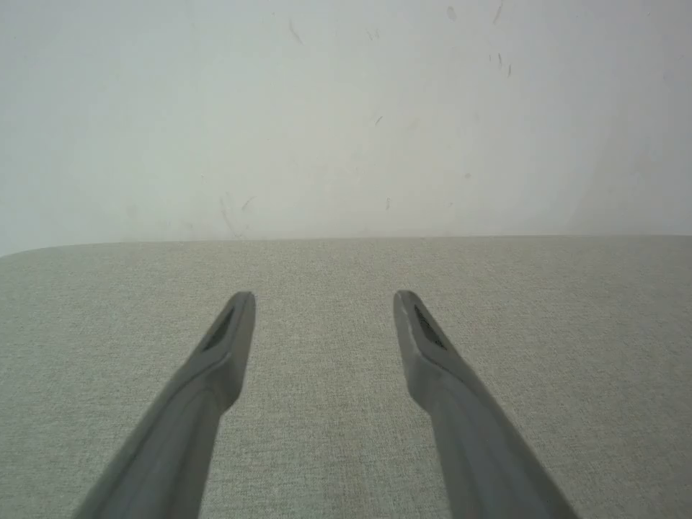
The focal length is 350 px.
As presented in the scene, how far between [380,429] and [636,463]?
0.152m

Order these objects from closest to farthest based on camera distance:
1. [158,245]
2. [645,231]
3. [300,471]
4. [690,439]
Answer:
[300,471], [690,439], [158,245], [645,231]

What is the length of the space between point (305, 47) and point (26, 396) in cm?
47.6

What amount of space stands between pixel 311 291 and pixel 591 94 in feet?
1.739

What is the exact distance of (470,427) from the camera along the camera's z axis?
0.213 ft

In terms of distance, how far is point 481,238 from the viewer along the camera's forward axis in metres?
0.471

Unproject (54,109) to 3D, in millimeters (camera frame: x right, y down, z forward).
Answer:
(-408, -210, 479)

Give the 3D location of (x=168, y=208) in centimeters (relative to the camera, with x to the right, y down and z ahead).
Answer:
(-28.9, -8.3, 57.0)

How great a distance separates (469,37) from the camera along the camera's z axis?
0.482 m

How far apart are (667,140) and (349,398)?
0.704m

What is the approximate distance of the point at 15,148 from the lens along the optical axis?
1.636 ft

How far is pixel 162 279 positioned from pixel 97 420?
0.165m

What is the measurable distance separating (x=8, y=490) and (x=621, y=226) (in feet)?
2.875

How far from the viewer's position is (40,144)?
500 mm

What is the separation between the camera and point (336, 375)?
0.243 m

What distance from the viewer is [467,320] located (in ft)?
0.982

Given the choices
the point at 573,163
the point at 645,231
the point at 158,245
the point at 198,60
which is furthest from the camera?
the point at 645,231

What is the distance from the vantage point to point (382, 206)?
60.1 centimetres

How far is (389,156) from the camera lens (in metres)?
0.557

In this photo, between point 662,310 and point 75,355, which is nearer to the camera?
point 75,355

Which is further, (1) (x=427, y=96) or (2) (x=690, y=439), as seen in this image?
(1) (x=427, y=96)

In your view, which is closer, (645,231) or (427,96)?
(427,96)

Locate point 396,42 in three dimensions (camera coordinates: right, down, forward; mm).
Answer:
(67, -288, 478)
